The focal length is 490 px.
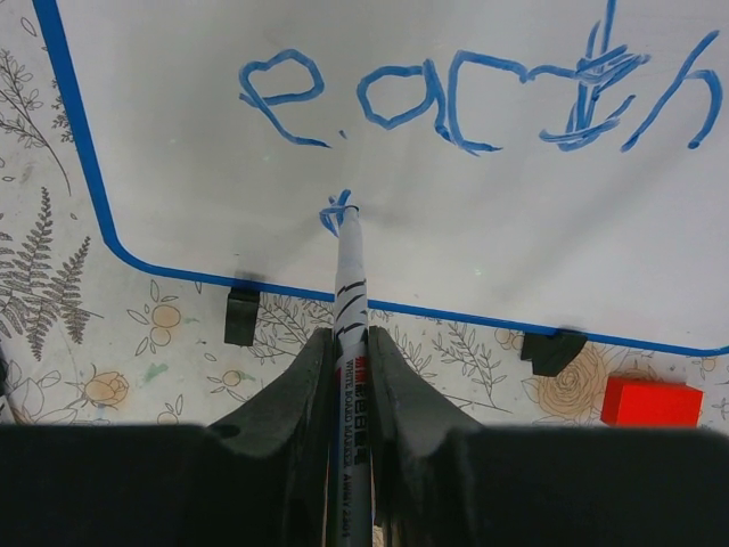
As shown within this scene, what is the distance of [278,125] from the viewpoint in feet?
0.50

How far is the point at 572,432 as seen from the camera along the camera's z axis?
3.4 centimetres

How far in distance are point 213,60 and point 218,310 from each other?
0.418 ft

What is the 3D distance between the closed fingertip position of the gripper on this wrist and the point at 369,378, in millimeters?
34

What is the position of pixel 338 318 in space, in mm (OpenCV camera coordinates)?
(-8, 13, 146)

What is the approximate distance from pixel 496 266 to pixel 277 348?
0.363 ft

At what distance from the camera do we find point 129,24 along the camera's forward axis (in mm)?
127

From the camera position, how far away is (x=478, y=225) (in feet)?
0.60

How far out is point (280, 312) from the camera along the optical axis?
239 millimetres

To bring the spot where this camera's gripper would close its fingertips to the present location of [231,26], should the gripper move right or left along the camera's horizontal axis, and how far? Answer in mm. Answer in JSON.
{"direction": "left", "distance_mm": 30}

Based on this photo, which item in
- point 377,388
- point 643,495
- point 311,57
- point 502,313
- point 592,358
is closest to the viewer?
point 643,495

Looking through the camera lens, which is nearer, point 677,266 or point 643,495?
point 643,495

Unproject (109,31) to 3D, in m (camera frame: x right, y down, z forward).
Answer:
(-0.068, -0.064, 0.129)

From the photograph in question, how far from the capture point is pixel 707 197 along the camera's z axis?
170 mm

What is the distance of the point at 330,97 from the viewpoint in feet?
0.47

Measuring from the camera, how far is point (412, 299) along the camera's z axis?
22.1cm

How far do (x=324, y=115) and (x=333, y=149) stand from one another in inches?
0.51

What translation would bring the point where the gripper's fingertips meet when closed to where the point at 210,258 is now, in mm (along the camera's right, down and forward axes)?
(-59, -26, 53)

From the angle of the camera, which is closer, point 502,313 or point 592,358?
point 502,313

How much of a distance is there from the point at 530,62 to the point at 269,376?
0.581 feet

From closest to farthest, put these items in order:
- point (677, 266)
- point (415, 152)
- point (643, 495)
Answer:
point (643, 495)
point (415, 152)
point (677, 266)

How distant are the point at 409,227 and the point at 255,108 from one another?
2.77 inches

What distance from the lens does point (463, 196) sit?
0.17 meters

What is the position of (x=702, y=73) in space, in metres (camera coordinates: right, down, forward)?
(0.092, -0.055, 0.136)

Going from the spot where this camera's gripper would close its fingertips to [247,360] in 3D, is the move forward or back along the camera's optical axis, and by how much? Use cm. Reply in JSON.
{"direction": "forward", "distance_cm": 8.9}

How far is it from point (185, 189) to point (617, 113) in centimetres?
14.2
